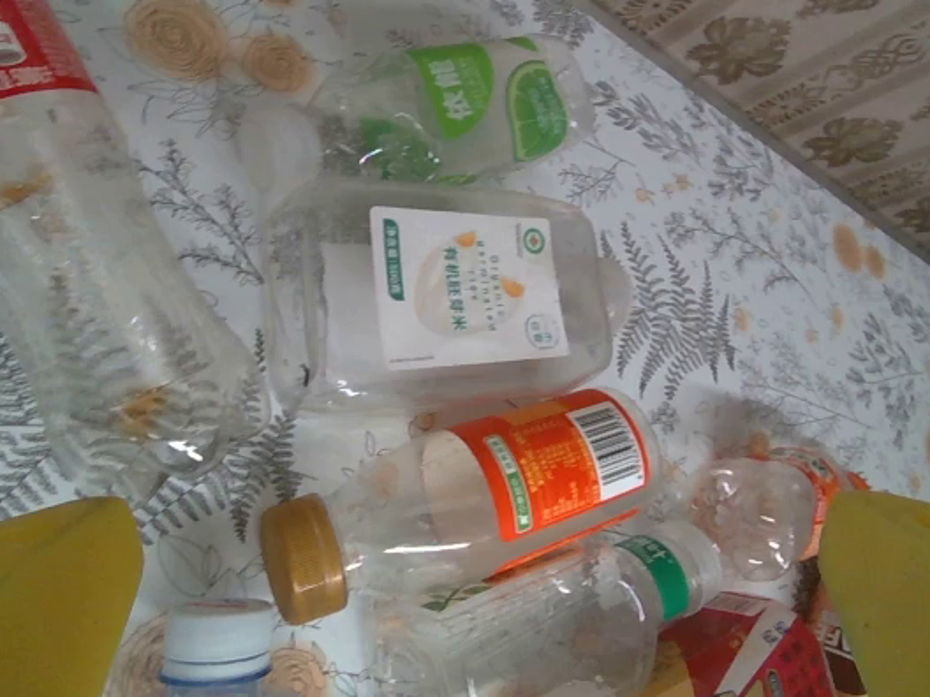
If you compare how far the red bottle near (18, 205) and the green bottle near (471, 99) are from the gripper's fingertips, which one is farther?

the green bottle

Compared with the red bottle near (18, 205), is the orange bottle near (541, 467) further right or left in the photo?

right

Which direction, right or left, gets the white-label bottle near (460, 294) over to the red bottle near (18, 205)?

left

